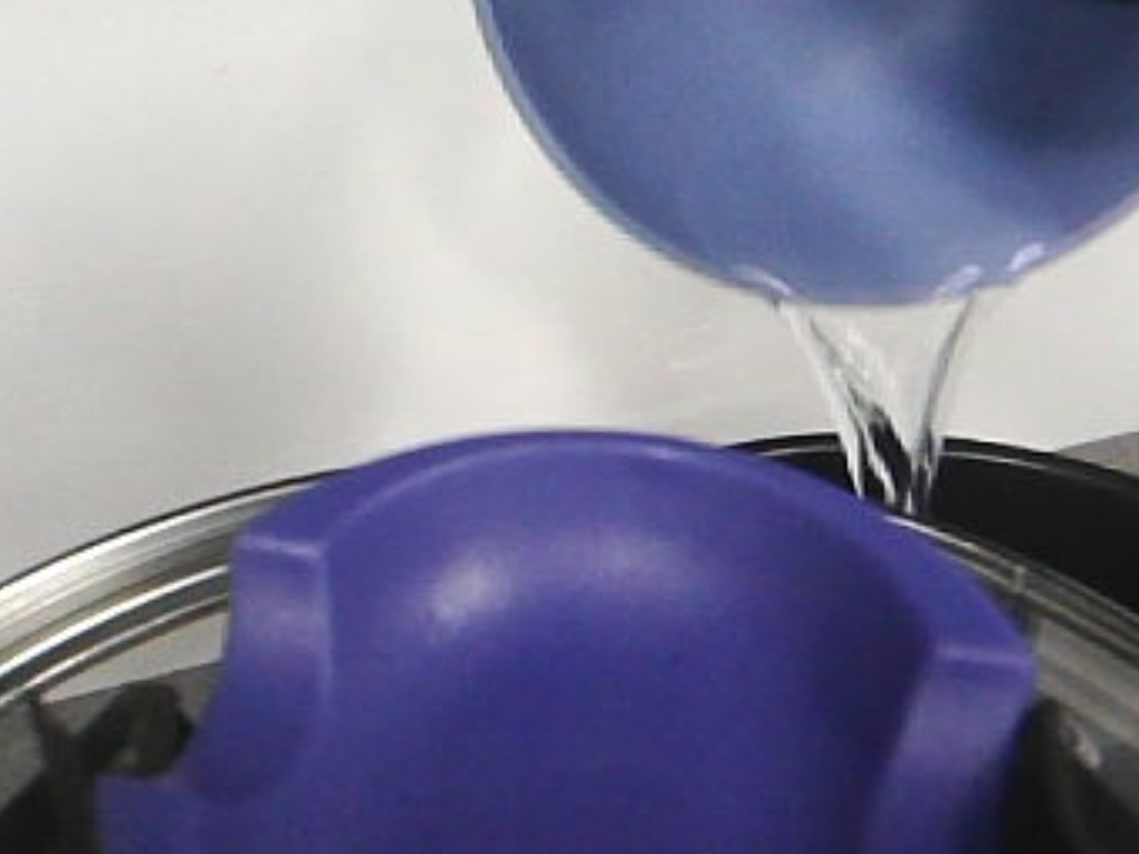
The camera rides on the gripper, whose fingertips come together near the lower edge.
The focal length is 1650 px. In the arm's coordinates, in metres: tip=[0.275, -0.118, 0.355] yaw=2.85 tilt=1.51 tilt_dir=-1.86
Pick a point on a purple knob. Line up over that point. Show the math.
Purple knob: pixel (577, 818)
Where the gripper would land: (572, 814)
Offset right in the image ≈ 0.000 m
Offset up in the image ≈ -0.004 m
Image right, in the arm's axes = (cos(yaw), sin(yaw)) = (cos(2.85), sin(2.85)) = (-0.958, 0.287)
Image up, in the arm's axes = (-sin(yaw), cos(yaw)) = (-0.287, -0.958)
Move = offset right · image right + offset up · image up = 0.000 · (-0.958, 0.287) + (-0.004) · (-0.287, -0.958) = (0.001, 0.004) m
Target = tip + move = (0.275, -0.118) + (0.001, 0.004) = (0.276, -0.114) m
Distance to move = √(0.001² + 0.004²) = 0.004 m
Lined up already (within 0.02 m)? 0.004 < 0.02, so yes
